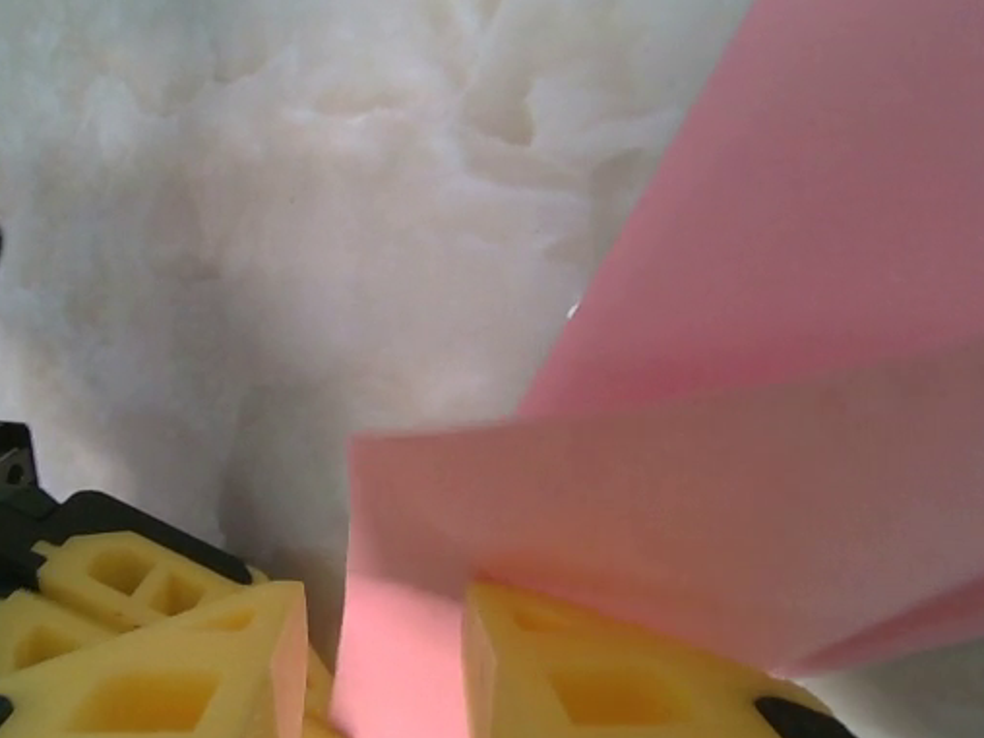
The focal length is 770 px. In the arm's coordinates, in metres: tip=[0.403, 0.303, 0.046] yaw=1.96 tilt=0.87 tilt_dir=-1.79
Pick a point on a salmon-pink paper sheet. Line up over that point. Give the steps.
Salmon-pink paper sheet: at (750, 465)
Where the gripper would land: (435, 598)
Error right in the image ≈ 0.036 m
Error up in the image ≈ 0.020 m
Image right, in the arm's axes = (cos(yaw), sin(yaw)) = (cos(1.96), sin(1.96)) = (-0.379, 0.925)
Image up, in the arm's axes = (-sin(yaw), cos(yaw)) = (-0.925, -0.379)
Move = error right * image right + error up * image up = 0.036 * (-0.379, 0.925) + 0.020 * (-0.925, -0.379) = (-0.032, 0.026) m
Target = tip + move = (0.403, 0.303) + (-0.032, 0.026) = (0.371, 0.329) m
Distance to move = sqrt((-0.032)^2 + 0.026^2) = 0.041 m
Lined up before the move (within 0.02 m)? 0.041 >= 0.02, so no
